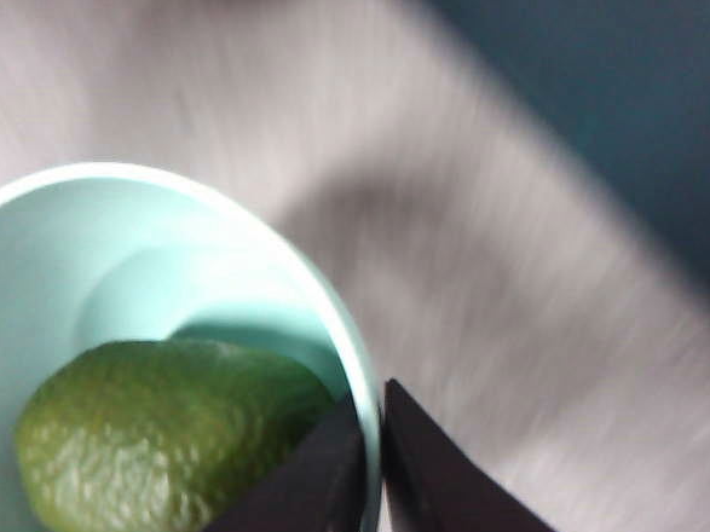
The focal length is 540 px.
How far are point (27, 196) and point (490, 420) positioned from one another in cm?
15.3

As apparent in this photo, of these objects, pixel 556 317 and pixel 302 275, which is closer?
pixel 302 275

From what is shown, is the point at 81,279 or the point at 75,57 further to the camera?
the point at 75,57

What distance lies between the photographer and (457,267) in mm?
192

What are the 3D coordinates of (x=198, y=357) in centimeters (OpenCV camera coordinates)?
(-3.7, 2.2, 13.1)

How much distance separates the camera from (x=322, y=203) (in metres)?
0.203

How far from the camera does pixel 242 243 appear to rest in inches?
5.55

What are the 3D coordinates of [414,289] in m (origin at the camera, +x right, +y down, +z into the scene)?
(0.021, 0.008, 0.195)

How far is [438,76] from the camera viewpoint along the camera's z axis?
0.192 meters

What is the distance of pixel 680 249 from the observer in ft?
0.564

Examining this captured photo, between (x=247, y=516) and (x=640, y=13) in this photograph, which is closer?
(x=247, y=516)

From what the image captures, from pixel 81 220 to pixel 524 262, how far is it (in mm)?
135

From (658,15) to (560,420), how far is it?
13.7cm

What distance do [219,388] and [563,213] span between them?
126 millimetres

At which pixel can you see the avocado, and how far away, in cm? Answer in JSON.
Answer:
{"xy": [159, 451], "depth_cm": 11.5}

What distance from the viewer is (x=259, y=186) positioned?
208 millimetres

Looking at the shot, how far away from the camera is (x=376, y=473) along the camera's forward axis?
0.099 m

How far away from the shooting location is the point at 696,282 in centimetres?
17.2
